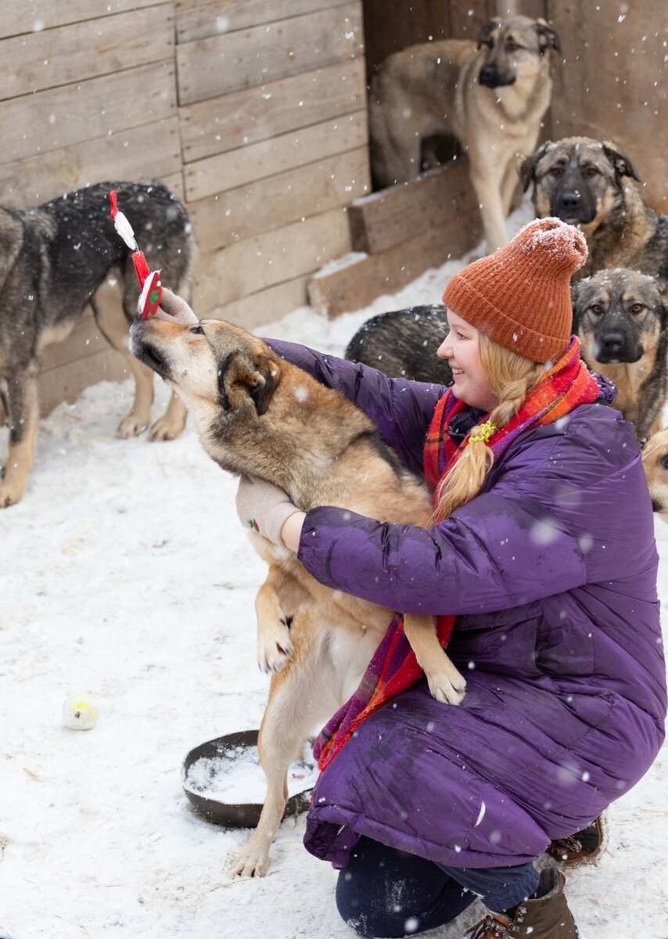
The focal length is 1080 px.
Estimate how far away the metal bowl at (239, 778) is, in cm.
317.6
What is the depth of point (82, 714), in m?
3.63
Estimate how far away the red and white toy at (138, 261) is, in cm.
294.1
